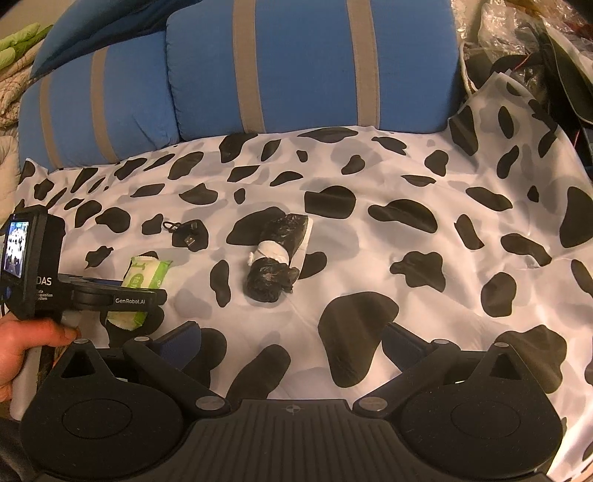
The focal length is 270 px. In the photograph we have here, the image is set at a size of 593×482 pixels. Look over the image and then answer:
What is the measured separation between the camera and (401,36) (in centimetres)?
34.3

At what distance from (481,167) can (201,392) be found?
1.578 ft

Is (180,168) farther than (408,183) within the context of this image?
Yes

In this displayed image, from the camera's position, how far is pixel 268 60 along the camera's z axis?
16.17 inches

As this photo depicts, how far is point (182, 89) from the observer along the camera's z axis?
1.541ft

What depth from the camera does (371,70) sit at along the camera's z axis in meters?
0.394

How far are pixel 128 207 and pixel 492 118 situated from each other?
64.1 cm

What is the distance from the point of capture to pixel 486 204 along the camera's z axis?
311mm

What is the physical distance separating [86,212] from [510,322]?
26.45 inches

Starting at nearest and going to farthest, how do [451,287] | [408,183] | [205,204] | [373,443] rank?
[373,443] → [451,287] → [408,183] → [205,204]

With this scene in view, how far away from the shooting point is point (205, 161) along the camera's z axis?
0.489 m

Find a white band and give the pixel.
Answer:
(278, 255)

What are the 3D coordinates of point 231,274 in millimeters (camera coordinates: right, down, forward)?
(-70, 19, 312)

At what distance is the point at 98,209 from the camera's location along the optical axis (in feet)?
1.383

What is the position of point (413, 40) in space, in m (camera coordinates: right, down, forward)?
(0.213, -0.383, 0.343)

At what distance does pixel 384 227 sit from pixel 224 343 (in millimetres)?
218

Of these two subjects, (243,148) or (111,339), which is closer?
(111,339)

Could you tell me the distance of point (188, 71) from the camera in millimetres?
441
